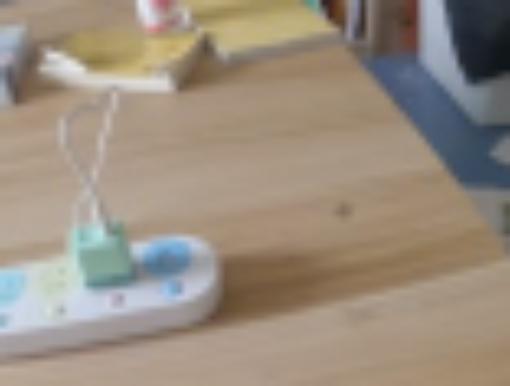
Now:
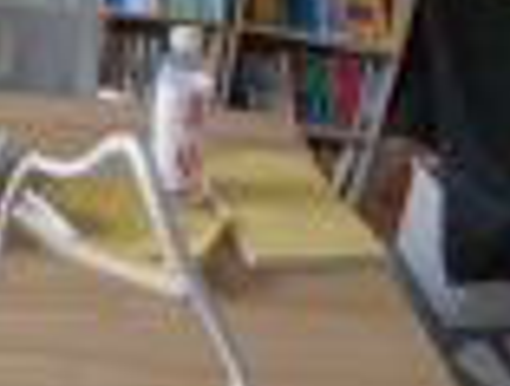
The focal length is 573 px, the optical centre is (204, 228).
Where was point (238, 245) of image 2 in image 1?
[214, 48]
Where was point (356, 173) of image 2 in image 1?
[367, 3]
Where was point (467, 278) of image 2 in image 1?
[484, 76]
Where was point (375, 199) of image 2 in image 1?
[392, 23]
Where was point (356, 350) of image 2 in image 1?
[313, 98]
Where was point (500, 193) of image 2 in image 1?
out of view
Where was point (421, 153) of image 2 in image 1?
out of view
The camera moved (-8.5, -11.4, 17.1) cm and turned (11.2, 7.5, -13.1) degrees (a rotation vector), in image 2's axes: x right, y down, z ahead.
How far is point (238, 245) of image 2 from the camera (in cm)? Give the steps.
Match in image 1: (214, 48)
Lens distortion: too large to triangulate
Depth by eye ≈ 62.2 cm
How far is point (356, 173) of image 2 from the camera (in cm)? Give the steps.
Match in image 1: (367, 3)
Lens distortion: too large to triangulate
Depth by eye ≈ 218.1 cm
